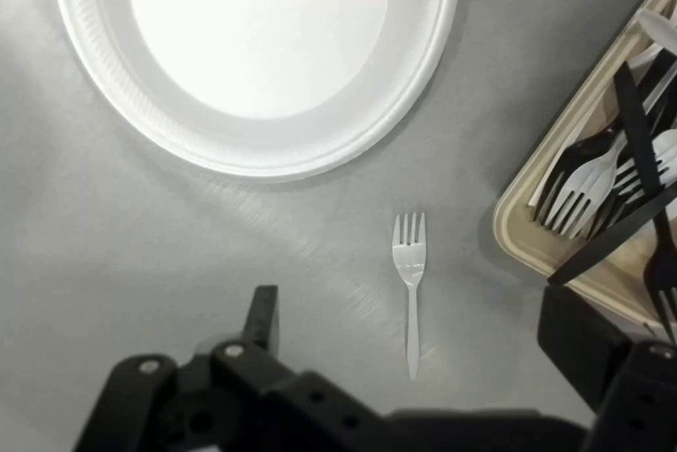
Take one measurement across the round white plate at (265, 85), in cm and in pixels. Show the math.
Real size ≈ 19.2 cm
Edges: (100, 90), (421, 90)
Size in pixels = 421 - 100 = 321 px
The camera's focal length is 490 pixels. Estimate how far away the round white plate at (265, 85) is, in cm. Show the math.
Distance from the camera = focal length · real size / size in pixels = 490 · 19.2 / 321 = 29.3 cm
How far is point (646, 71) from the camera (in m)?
0.279
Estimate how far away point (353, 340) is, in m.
0.380
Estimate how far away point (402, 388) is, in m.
0.398
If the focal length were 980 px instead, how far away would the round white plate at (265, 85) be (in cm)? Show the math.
Distance from the camera = focal length · real size / size in pixels = 980 · 19.2 / 321 = 58.6 cm
